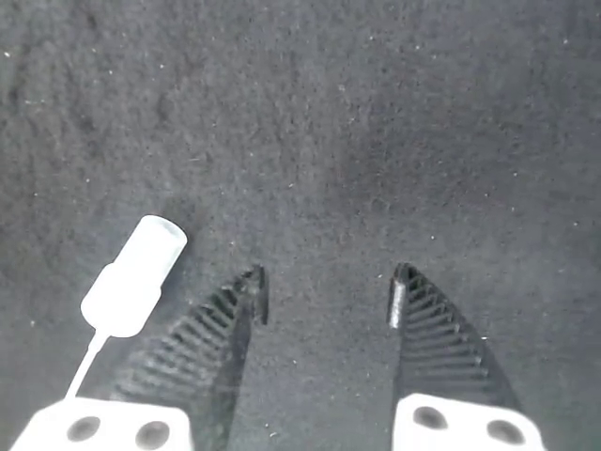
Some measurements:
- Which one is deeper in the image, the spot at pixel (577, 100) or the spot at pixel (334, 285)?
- The spot at pixel (334, 285)
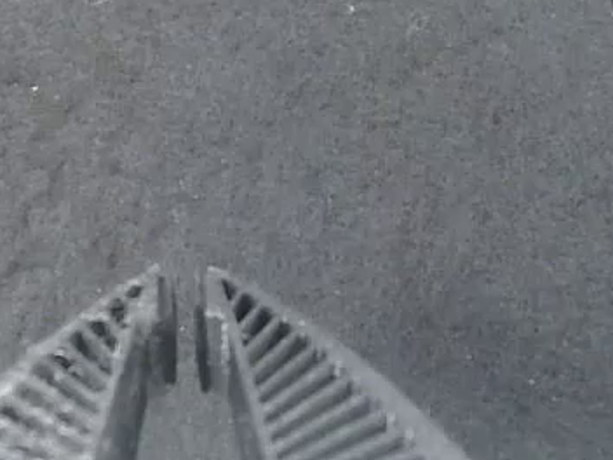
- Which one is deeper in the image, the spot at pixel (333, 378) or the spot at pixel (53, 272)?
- The spot at pixel (53, 272)
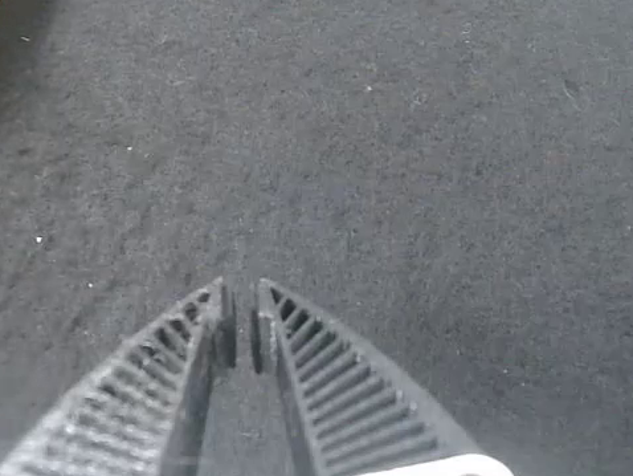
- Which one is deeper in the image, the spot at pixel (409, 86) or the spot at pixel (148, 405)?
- The spot at pixel (409, 86)
